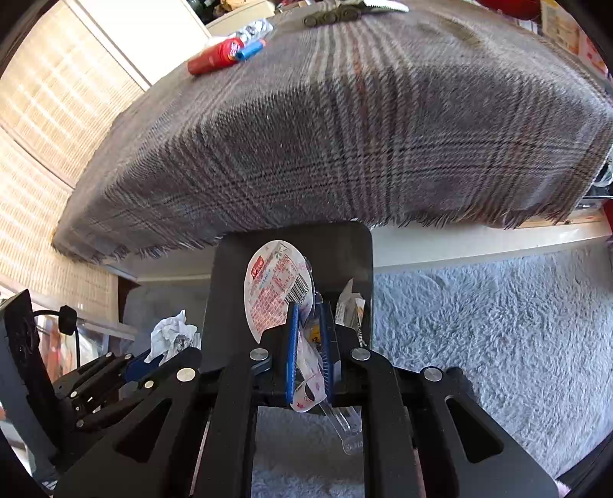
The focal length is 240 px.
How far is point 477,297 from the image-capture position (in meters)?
0.35

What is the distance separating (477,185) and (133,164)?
306 mm

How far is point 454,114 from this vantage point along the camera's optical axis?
102 millimetres

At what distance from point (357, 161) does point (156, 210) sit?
0.675ft

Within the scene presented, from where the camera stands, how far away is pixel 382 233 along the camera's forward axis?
0.33 meters

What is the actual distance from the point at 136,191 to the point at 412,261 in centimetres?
40.8

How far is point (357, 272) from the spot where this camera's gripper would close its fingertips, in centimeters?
10.3

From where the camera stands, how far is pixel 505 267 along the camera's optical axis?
0.35 meters

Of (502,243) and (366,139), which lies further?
(502,243)

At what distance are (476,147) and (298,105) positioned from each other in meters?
0.12

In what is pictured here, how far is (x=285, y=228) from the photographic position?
258 mm

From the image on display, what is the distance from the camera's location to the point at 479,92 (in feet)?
0.27

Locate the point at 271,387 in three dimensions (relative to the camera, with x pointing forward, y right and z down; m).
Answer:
(0.065, -0.011, 0.043)

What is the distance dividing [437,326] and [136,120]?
0.63 meters

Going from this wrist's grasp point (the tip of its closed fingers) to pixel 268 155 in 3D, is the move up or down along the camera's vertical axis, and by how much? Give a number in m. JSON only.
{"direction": "up", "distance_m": 0.102}

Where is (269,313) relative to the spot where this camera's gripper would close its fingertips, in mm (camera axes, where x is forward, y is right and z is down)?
(9, -24, 1)

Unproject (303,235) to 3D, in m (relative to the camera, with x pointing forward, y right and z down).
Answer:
(0.250, -0.004, -0.018)

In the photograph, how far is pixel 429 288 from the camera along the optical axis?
39.5 cm

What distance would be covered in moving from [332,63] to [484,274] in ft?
1.47

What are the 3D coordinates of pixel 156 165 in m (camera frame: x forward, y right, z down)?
(0.153, -0.122, -0.070)

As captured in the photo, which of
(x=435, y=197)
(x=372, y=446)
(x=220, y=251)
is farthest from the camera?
(x=220, y=251)

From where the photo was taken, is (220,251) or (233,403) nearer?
(233,403)

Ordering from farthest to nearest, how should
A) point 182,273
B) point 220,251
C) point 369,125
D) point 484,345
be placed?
point 182,273, point 484,345, point 220,251, point 369,125

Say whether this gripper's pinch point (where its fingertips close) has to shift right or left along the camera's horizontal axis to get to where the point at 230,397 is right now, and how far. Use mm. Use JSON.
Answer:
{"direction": "left", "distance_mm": 23}

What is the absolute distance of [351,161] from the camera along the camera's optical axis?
15.4cm

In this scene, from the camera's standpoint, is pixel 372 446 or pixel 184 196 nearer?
pixel 372 446

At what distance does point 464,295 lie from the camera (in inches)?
14.40
